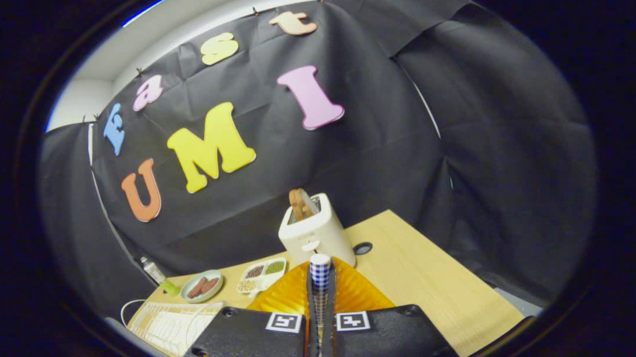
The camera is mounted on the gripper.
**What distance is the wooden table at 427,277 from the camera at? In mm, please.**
Approx. 249mm

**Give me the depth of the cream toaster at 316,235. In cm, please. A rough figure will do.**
Approx. 33cm

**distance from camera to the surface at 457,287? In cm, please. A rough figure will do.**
Approx. 18cm

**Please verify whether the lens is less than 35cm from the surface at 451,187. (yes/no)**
No

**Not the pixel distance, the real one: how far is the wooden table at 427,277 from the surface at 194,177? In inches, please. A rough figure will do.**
Approx. 33in

